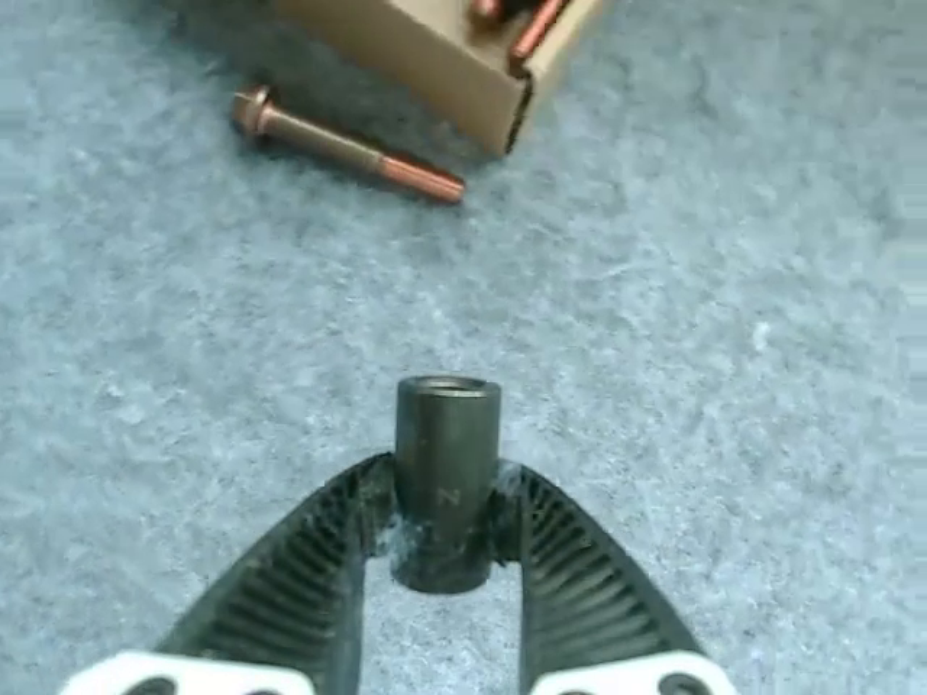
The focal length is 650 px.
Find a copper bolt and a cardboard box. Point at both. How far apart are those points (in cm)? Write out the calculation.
Copper bolt: at (258, 116), depth ≈ 19.8 cm
Cardboard box: at (420, 44), depth ≈ 17.6 cm
Difference in the image plane ≈ 5.2 cm
Depth difference = 19.8 − 17.6 = 2.2 cm
Total distance = √(difference in the image plane² + depth difference²) = √(5.2² + 2.2²) = 5.6 cm
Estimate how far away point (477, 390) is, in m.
0.114
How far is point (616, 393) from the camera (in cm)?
21.3
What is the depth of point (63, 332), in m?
0.201
